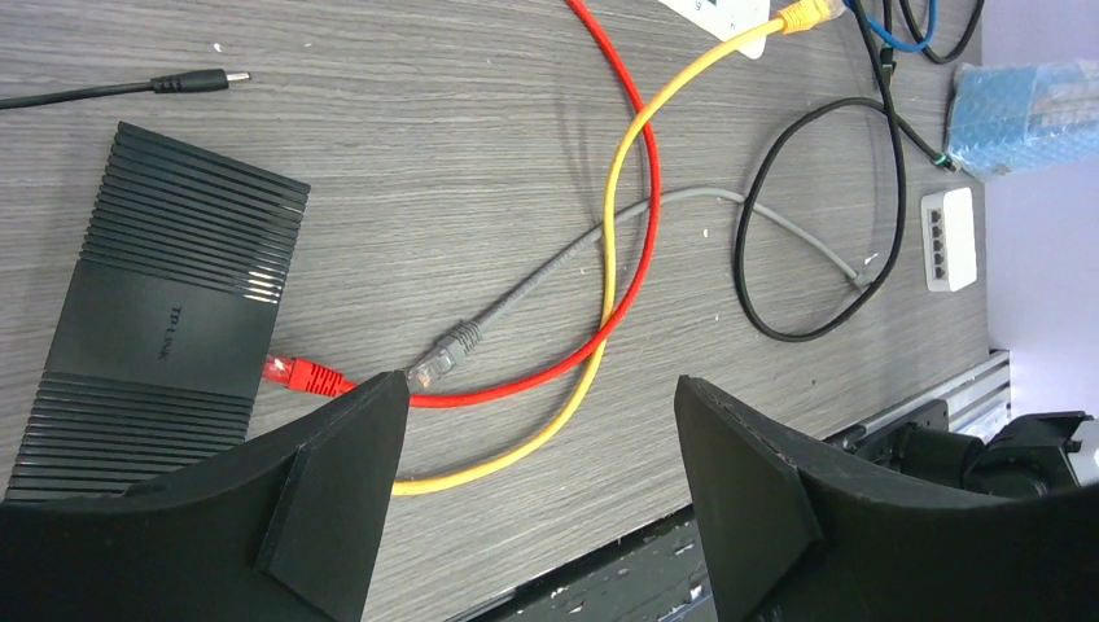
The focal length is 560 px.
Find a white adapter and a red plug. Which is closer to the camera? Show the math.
White adapter: pixel (944, 206), depth ~ 57.6 cm
Red plug: pixel (300, 375), depth ~ 23.5 cm
Comparison: 23.5 < 57.6
Answer: red plug
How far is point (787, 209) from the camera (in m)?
0.46
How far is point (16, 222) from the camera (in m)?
0.20
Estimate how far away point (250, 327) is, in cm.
21.7
